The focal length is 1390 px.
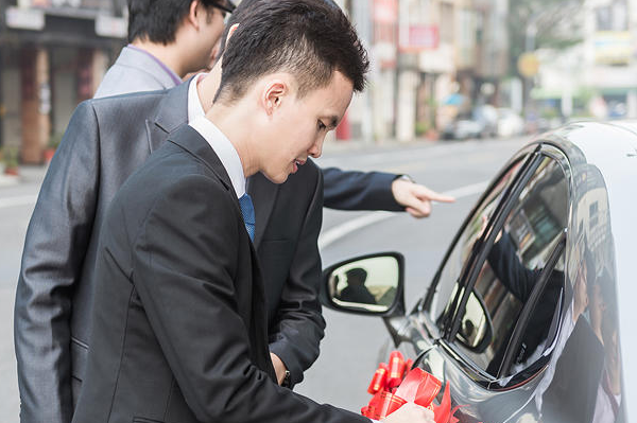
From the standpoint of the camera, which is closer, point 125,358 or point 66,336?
point 125,358

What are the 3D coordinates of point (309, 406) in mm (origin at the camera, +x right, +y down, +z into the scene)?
(-14, 302, 2135)

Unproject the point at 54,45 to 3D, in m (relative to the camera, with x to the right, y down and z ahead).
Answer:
(-7.13, -4.50, 37.77)

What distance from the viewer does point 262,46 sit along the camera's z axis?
7.00 ft

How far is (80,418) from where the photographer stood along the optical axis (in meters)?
2.16

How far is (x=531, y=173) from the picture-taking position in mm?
3135

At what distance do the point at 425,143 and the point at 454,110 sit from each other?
52.7 feet

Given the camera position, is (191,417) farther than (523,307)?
No

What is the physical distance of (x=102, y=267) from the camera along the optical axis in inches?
83.2

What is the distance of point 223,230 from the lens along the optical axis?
2041 mm

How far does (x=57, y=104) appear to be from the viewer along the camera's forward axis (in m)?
41.0

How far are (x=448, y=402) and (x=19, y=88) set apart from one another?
37.1m

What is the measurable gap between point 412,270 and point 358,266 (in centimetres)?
948

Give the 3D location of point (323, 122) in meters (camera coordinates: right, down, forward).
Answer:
(0.01, -0.14, 2.19)

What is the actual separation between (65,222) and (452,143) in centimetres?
5650

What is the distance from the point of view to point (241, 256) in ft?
6.95

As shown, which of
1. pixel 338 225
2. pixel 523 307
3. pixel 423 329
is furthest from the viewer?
pixel 338 225

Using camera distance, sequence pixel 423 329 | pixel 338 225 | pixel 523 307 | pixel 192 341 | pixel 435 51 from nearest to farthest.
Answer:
1. pixel 192 341
2. pixel 523 307
3. pixel 423 329
4. pixel 338 225
5. pixel 435 51

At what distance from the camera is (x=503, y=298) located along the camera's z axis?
8.92ft

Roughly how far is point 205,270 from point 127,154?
0.91 metres

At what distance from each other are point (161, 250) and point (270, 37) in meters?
0.38

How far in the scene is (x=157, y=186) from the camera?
6.71 ft

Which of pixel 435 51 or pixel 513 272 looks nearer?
pixel 513 272
